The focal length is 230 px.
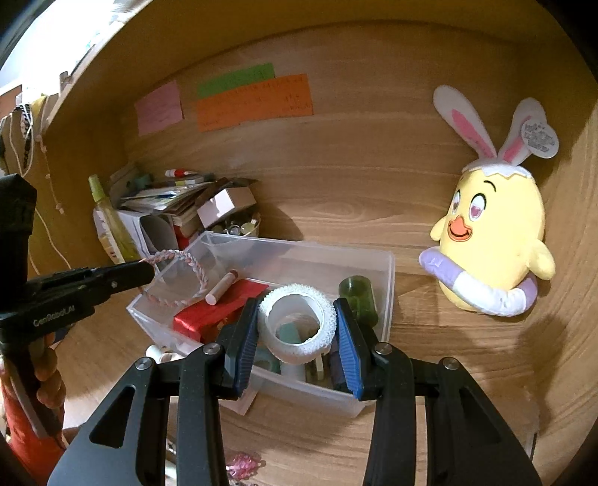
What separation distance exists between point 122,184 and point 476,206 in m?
0.60

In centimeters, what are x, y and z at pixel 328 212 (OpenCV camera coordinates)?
(5.5, -5.9, 37.2)

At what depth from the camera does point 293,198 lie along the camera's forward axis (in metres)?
0.38

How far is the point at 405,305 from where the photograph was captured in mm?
262

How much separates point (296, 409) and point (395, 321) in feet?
0.49

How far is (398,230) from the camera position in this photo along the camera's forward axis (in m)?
0.35

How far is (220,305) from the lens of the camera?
0.877ft

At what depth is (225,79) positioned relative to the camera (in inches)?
11.21

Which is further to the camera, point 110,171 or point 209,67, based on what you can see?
point 110,171

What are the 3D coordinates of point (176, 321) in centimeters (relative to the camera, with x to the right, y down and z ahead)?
(-13.9, 8.6, 23.6)

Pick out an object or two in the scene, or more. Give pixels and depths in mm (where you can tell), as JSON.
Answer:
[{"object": "clear bin", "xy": [389, 262]}, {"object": "plush chick", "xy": [490, 239], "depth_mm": 165}, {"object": "white tape roll", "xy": [299, 325], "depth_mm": 127}]

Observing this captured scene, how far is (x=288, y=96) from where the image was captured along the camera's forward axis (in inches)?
11.07

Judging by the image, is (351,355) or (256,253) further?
(256,253)

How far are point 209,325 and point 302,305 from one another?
156 millimetres

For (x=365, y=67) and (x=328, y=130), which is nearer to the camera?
(x=365, y=67)

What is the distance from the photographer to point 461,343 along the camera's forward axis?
7.78 inches

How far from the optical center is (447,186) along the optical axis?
278 millimetres

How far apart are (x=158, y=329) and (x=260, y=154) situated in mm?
293
